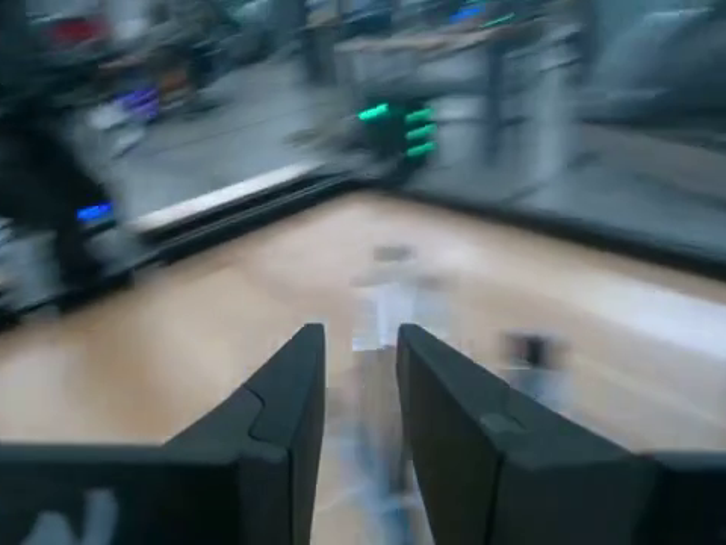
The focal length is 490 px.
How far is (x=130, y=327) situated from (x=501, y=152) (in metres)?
3.283

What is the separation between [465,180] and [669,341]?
285.8 centimetres

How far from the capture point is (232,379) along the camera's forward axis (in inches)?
14.17

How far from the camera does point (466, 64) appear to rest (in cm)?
320.8

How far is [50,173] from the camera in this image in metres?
0.291

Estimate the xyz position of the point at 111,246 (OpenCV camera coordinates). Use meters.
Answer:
(-0.270, -0.029, 0.500)

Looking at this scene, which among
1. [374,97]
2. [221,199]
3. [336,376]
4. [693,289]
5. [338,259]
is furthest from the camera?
[374,97]

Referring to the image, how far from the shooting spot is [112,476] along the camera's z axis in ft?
0.105

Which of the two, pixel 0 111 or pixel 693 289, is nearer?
pixel 0 111

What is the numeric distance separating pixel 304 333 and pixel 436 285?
37.8 centimetres

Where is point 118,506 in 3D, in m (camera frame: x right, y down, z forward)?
(-0.017, 0.016, 0.033)

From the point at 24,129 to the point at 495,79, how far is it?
3335 mm

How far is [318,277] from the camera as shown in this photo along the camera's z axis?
0.496 meters

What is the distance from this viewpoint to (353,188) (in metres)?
0.692

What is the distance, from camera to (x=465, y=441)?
7.0 cm

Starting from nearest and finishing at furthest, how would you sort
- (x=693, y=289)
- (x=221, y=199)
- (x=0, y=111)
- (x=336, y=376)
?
1. (x=0, y=111)
2. (x=336, y=376)
3. (x=693, y=289)
4. (x=221, y=199)

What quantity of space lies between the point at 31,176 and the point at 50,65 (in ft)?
0.231

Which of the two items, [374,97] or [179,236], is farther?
[374,97]

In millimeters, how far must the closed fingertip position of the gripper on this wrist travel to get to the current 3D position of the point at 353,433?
213

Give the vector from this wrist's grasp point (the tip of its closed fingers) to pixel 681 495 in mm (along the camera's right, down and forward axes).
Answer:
(22, -3, -74)

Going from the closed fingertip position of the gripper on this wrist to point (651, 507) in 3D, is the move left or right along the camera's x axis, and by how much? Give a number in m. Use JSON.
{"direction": "right", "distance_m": 0.021}

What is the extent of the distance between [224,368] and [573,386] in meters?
0.247

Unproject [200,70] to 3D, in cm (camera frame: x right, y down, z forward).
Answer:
(-151.0, -187.6, 439.9)

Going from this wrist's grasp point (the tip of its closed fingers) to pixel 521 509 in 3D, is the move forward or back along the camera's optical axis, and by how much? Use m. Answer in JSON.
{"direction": "back", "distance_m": 0.054}

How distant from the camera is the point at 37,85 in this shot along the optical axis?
278mm

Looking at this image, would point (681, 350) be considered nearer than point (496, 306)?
Yes

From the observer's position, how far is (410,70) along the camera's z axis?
10.857 ft
